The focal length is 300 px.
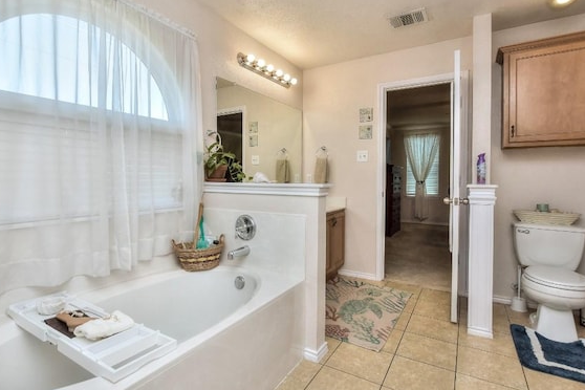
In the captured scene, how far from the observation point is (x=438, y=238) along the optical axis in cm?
548

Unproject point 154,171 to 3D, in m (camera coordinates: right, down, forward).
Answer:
(-0.85, -0.15, 1.83)

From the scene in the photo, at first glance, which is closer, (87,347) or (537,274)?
(87,347)

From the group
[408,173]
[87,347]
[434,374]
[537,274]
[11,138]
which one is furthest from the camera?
[408,173]

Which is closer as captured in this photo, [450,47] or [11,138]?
[11,138]

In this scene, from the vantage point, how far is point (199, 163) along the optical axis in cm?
211

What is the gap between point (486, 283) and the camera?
2082 mm

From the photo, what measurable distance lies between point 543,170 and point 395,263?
188cm

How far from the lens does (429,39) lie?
277 cm

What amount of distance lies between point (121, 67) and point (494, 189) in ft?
7.82

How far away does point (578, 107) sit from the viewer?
2.16 m

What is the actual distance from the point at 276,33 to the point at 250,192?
1594 mm

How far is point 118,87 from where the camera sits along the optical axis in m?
1.59

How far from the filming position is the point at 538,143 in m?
2.29

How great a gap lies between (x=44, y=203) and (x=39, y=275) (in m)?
0.32

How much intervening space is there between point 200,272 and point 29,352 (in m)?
0.89

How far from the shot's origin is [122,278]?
5.67 ft

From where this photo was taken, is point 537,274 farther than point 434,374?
Yes

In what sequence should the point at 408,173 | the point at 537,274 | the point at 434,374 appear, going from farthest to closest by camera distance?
1. the point at 408,173
2. the point at 537,274
3. the point at 434,374

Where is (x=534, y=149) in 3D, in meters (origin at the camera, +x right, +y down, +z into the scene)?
(1.97, -0.38, 2.50)

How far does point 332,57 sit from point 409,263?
2.63 m

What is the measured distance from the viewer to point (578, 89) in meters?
2.16

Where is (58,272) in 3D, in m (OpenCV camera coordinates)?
(-1.09, 0.36, 1.39)
